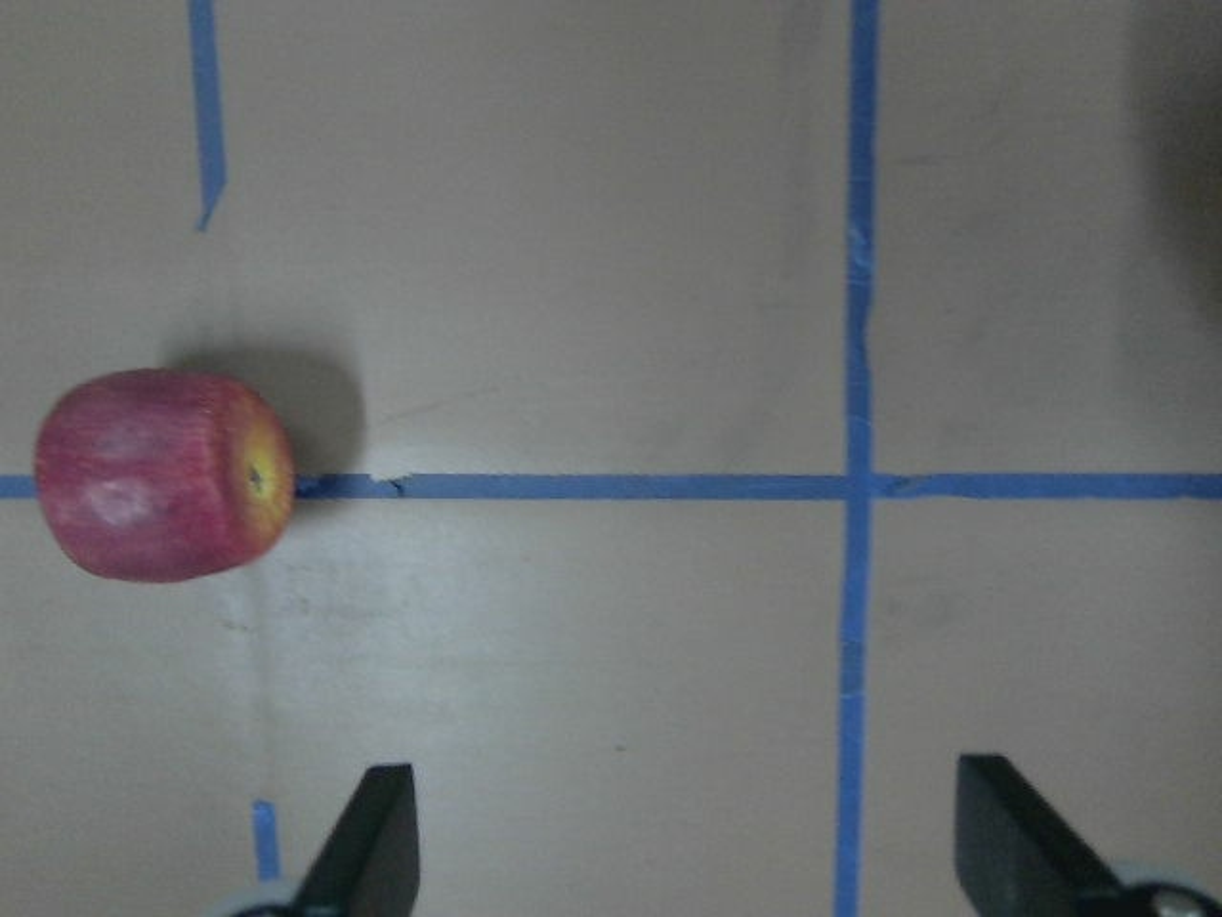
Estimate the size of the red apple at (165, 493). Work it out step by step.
True size: about 7.1 cm
Edges: (165, 369), (165, 581)
Size in the image = 581 - 369 = 212 px
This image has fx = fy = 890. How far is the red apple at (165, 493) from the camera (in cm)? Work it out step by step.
Depth = focal length * true size / size in the image = 890 * 7.1 / 212 = 29.8 cm
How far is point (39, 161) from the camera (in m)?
0.34
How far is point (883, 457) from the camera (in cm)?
33.6
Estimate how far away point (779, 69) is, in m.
0.32
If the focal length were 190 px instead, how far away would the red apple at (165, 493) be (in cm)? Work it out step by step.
Depth = focal length * true size / size in the image = 190 * 7.1 / 212 = 6.4 cm
